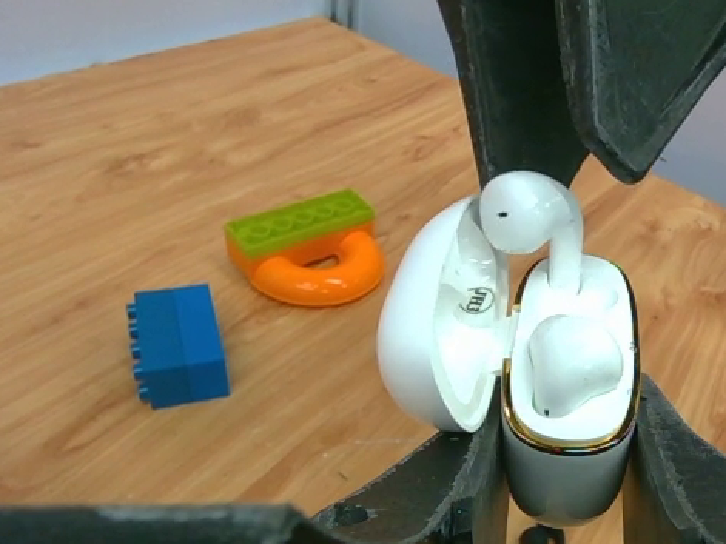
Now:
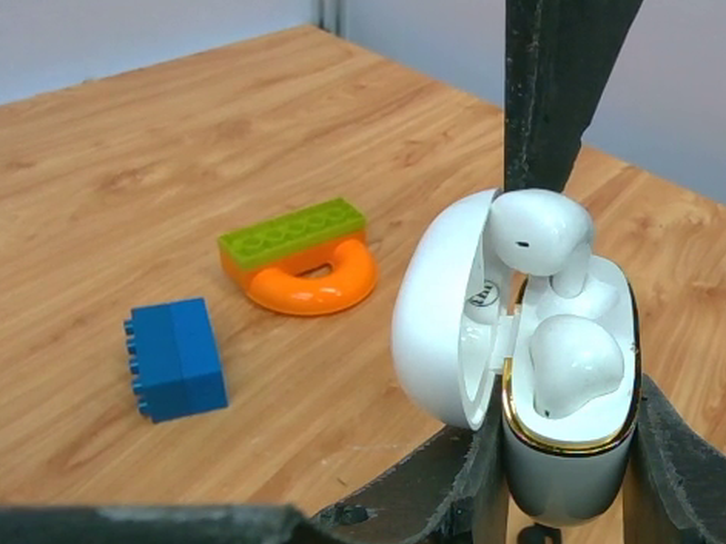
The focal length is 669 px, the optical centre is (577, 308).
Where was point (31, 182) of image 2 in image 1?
[37, 163]
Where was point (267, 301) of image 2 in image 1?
[272, 290]
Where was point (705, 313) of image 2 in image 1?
[712, 318]
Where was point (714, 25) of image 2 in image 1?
out of view
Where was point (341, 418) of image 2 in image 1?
[344, 411]
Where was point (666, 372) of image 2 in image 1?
[672, 376]
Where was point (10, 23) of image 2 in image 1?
[21, 3]
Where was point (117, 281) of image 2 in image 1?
[121, 264]
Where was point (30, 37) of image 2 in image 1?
[40, 18]
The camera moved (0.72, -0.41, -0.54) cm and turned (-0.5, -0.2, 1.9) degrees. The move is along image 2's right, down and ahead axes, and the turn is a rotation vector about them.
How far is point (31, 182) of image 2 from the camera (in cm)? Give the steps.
Same point in image 1: (37, 163)
Lens distortion: too large to triangulate
Depth ≈ 48.8 cm
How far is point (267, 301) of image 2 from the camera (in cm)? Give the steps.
Same point in image 1: (272, 290)
Lens distortion: small
Without the rotation = (272, 290) rotated by (0.5, 0.2, -1.9) degrees = (274, 294)
Parallax in x = 274 - 267 = 7 px, too small to triangulate
Depth ≈ 44.1 cm
